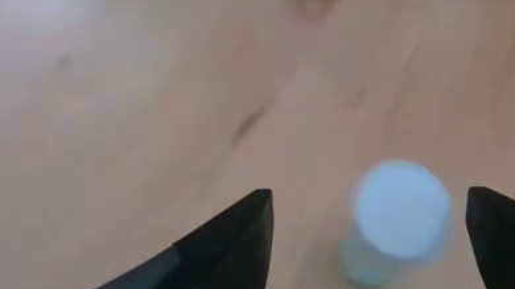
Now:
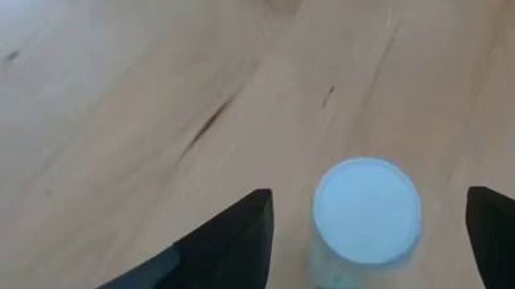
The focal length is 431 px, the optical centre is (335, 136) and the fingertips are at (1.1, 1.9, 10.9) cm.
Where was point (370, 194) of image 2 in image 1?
[404, 195]
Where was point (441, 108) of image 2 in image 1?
[466, 113]
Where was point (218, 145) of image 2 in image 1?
[256, 147]
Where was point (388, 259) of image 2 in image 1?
[421, 253]
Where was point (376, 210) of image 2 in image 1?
[410, 209]
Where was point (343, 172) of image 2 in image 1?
[379, 173]
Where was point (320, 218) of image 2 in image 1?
[360, 216]
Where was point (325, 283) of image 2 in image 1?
[357, 275]
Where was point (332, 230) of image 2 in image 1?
[369, 225]
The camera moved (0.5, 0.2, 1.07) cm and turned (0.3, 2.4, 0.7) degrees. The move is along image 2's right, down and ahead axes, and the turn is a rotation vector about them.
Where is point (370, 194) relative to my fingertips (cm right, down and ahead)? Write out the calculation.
Match in image 1: (404, 195)
Lens distortion: small
With the camera's turn undone = (404, 195) rotated by (-0.3, -2.4, -0.7) degrees = (386, 196)
Parallax in x = 386 - 370 = 16 px
Pixels from centre = 386 - 335 = 51 px
Depth = (focal length × move right - pixels from centre × move ahead) / parallax = (431 × 0.5 - 51 × 1.07) / 16 = (215.5 - 54.57) / 16 = 160.93 / 16 = 10.1 cm
Right of the camera = (x - centre x) × depth / focal length = (370 - 335) × 10.1 / 431 = 0.8 cm
Down from the camera = (y - centre y) × depth / focal length = (194 - 136) × 10.1 / 431 = 1.4 cm
Offset = (right, down, depth) - fingertips = (0.8, 1.4, 10.1) - (1.1, 1.9, 10.9) = (-0.3, -0.5, -0.8) cm
Would the fingertips close on that exact spot? yes
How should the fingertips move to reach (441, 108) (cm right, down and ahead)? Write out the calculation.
Match in image 1: (466, 113)
Lens distortion: small
With the camera's turn undone = (466, 113) rotated by (-0.3, -2.4, -0.7) degrees = (446, 114)
Parallax in y = 114 - 108 = 6 px, too small to triangulate
Depth ≈ 19.3 cm
Right of the camera = (x - centre x) × depth / focal length = (441 - 335) × 19.3 / 431 = 4.7 cm
Down from the camera = (y - centre y) × depth / focal length = (108 - 136) × 19.3 / 431 = -1.3 cm
Offset = (right, down, depth) - fingertips = (4.7, -1.3, 19.3) - (1.1, 1.9, 10.9) = (3.6, -3.2, 8.4) cm
Would the fingertips close on that exact spot? no
